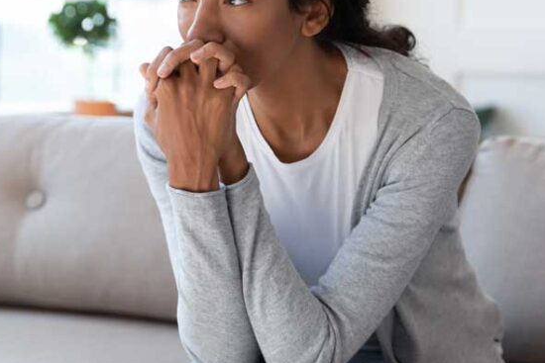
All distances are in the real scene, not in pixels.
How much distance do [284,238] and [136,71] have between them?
7.79 feet

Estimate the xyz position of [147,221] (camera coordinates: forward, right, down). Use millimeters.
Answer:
(2093, -205, 65)

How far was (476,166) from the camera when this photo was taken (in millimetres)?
1948

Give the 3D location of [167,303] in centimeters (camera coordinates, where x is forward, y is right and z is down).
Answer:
(207, -17, 20)

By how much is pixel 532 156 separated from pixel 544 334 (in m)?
0.27

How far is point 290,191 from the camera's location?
155 cm

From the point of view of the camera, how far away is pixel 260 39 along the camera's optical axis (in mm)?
1448

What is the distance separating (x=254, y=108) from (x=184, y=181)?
0.22 m

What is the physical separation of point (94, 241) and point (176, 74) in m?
0.73

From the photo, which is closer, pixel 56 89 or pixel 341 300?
pixel 341 300

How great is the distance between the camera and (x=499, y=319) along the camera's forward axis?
63.3 inches

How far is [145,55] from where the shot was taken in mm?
3952

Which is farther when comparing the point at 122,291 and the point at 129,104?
the point at 129,104

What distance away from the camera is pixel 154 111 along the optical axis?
1.52 m

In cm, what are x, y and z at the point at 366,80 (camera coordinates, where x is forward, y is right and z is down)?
(155, 11, -12)

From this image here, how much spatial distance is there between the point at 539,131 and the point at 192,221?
9.13ft

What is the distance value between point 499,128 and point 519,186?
219 cm

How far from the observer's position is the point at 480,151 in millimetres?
1954

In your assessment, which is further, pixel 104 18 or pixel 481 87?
pixel 481 87

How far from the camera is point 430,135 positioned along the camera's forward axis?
149 centimetres

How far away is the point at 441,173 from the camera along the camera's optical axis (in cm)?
147

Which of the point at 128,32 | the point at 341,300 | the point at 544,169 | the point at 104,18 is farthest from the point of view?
the point at 128,32

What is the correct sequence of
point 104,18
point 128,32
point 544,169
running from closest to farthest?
point 544,169 < point 104,18 < point 128,32
